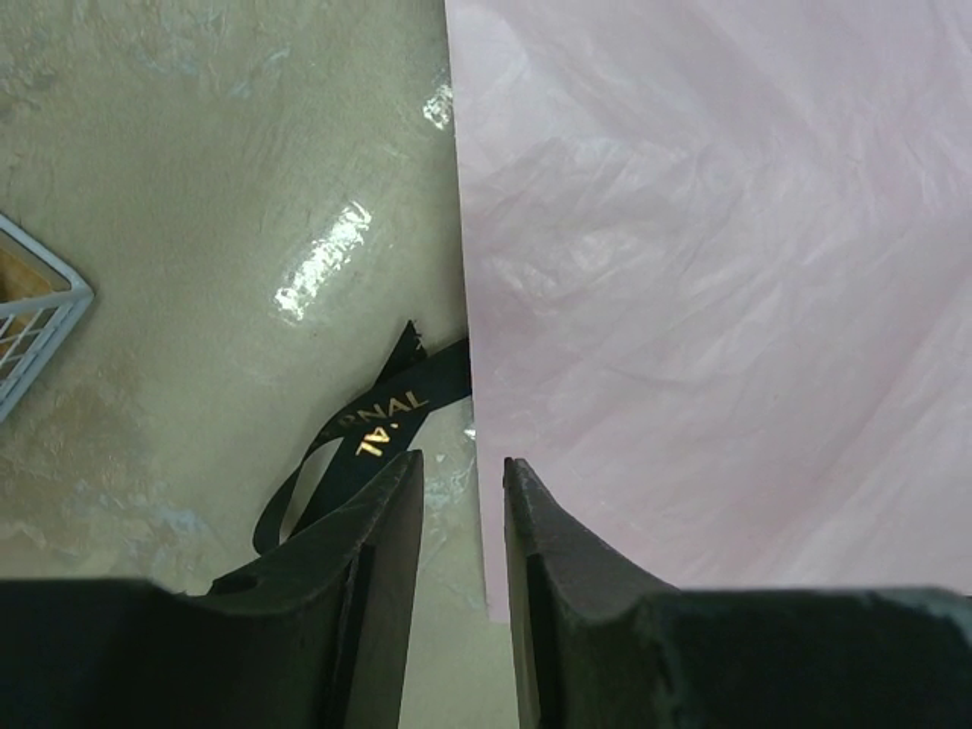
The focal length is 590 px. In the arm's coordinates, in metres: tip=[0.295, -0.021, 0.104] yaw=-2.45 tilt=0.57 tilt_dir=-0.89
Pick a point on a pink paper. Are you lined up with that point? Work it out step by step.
Pink paper: at (717, 190)
Going straight down, the gripper lands at: (469, 378)
Offset right in the image ≈ 0.087 m
Offset up in the image ≈ 0.069 m
Image right, in the arm's axes = (cos(yaw), sin(yaw)) = (cos(-2.45), sin(-2.45)) = (-0.770, -0.638)
Image up, in the arm's axes = (-sin(yaw), cos(yaw)) = (0.638, -0.770)
Move = offset right × image right + offset up × image up = 0.087 × (-0.770, -0.638) + 0.069 × (0.638, -0.770) = (-0.023, -0.109) m
Target = tip + move = (0.295, -0.021) + (-0.023, -0.109) = (0.272, -0.130) m
Distance to move = √((-0.023)² + (-0.109)²) = 0.111 m
Lined up (within 0.02 m)? 0.111 ≥ 0.02, so no
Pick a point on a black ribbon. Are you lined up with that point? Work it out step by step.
Black ribbon: at (380, 424)
Going straight down, the gripper lands at: (469, 378)
Offset right in the image ≈ -0.037 m
Offset up in the image ≈ -0.023 m
Image right, in the arm's axes = (cos(yaw), sin(yaw)) = (cos(-2.45), sin(-2.45)) = (-0.770, -0.638)
Image up, in the arm's axes = (-sin(yaw), cos(yaw)) = (0.638, -0.770)
Move = offset right × image right + offset up × image up = -0.037 × (-0.770, -0.638) + (-0.023) × (0.638, -0.770) = (0.014, 0.041) m
Target = tip + move = (0.295, -0.021) + (0.014, 0.041) = (0.309, 0.020) m
Distance to move = √(0.014² + 0.041²) = 0.043 m
Lined up (within 0.02 m)? 0.043 ≥ 0.02, so no
